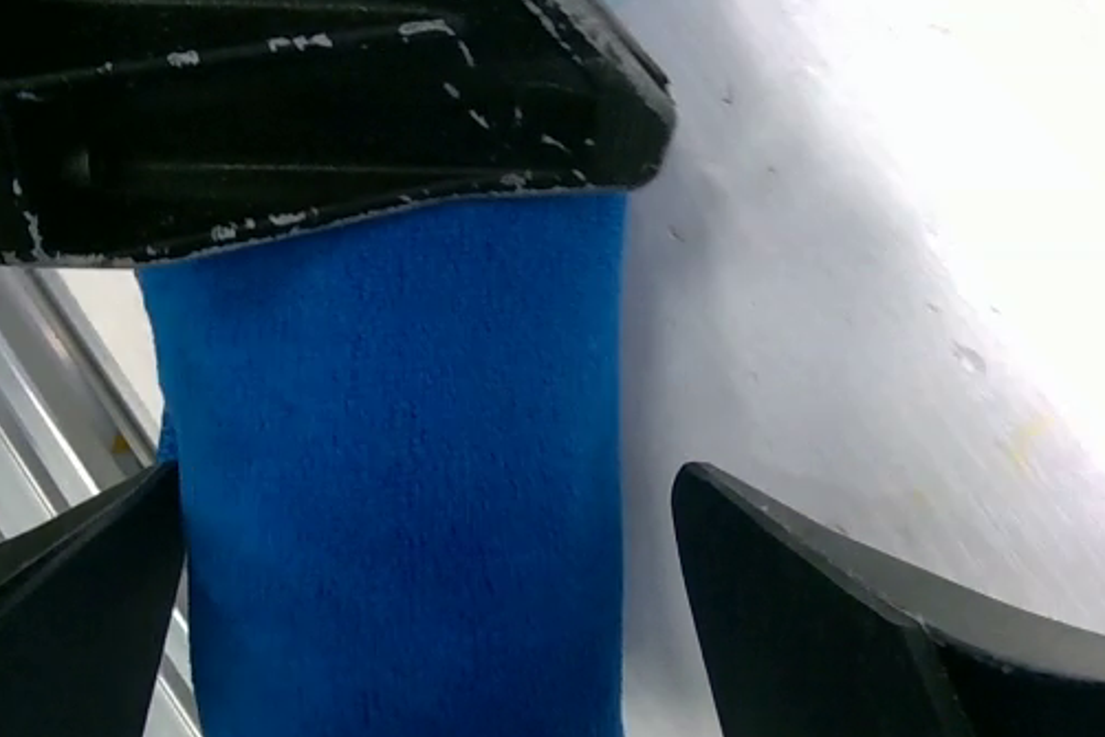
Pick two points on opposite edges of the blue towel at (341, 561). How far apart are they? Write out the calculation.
Actual span: about 6.4 cm
Edge pixels: (190, 582), (620, 525)
Apparent span = sqrt((620 - 190)^2 + (582 - 525)^2) = 434 px
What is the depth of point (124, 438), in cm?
21.6
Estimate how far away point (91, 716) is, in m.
0.11
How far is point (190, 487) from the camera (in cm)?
12.3
